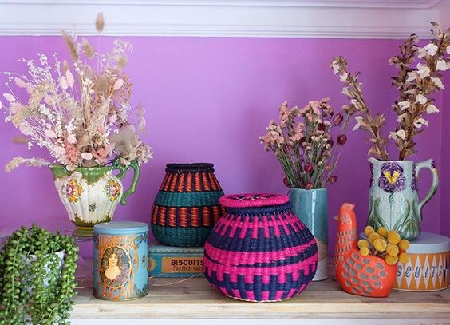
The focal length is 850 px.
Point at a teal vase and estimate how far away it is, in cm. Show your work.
Location: (313, 221)
Endpoints: (305, 189), (326, 278)
Size in the image = sqrt((326 - 305)^2 + (278 - 189)^2) = 91 px
Real size: about 19.3 cm
Depth = focal length * real size / size in the image = 850 * 19.3 / 91 = 180.3 cm
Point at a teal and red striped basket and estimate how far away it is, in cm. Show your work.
Location: (187, 205)
Endpoints: (173, 245), (200, 163)
Size in the image = sqrt((200 - 173)^2 + (245 - 163)^2) = 86 px
Real size: about 18.4 cm
Depth = focal length * real size / size in the image = 850 * 18.4 / 86 = 181.9 cm
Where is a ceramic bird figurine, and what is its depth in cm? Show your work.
Location: (358, 264)
Endpoints: (339, 210), (376, 296)
Size in the image = sqrt((376 - 339)^2 + (296 - 210)^2) = 94 px
Real size: about 18.6 cm
Depth = focal length * real size / size in the image = 850 * 18.6 / 94 = 168.2 cm
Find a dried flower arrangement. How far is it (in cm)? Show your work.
Location: (407, 89)
Endpoints: (369, 153), (448, 29)
Size in the image = sqrt((448 - 369)^2 + (153 - 29)^2) = 147 px
Real size: about 30.6 cm
Depth = focal length * real size / size in the image = 850 * 30.6 / 147 = 176.9 cm
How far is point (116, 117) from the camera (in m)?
1.827
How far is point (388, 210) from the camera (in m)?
1.751
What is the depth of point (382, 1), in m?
1.965
